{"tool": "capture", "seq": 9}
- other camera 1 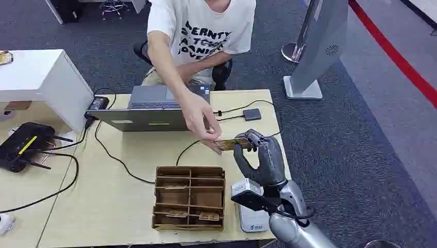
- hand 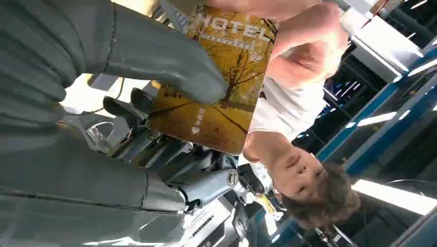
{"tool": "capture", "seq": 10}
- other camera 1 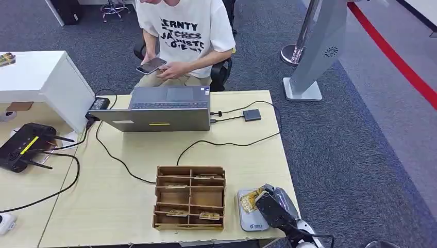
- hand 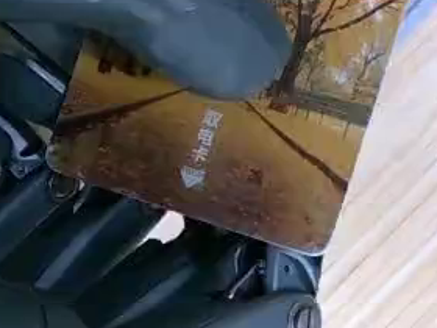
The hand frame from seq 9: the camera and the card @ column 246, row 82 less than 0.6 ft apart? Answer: Yep
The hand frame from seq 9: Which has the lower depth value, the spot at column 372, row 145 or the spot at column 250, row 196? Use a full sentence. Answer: Of the spot at column 372, row 145 and the spot at column 250, row 196, the lower depth value goes to the spot at column 250, row 196.
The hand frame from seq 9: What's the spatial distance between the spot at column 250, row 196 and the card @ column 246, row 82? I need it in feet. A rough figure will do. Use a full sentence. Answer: As the crow flies, the spot at column 250, row 196 to the card @ column 246, row 82 is 6 ft.
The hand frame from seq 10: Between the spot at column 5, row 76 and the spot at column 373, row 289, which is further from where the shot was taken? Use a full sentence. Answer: As for the spot at column 373, row 289 and the spot at column 5, row 76, the farther away is the spot at column 373, row 289.
